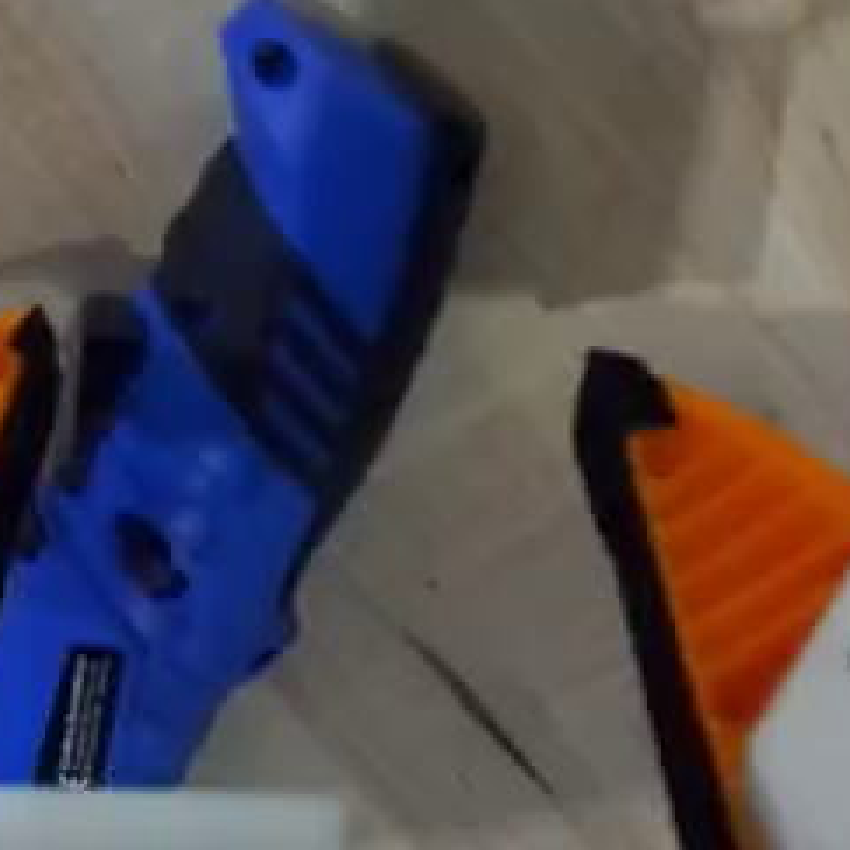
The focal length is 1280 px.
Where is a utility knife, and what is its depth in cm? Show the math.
Location: (211, 435)
Opposite edges: (81, 365), (347, 492)
Span in the image = √((347 − 81)² + (492 − 365)²) = 295 px
Real span ≈ 4.9 cm
Depth = focal length × real span ÷ span in the image = 1280 × 4.9 ÷ 295 = 21.3 cm
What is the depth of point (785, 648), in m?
0.157
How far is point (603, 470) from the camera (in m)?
0.189
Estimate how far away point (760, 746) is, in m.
0.140
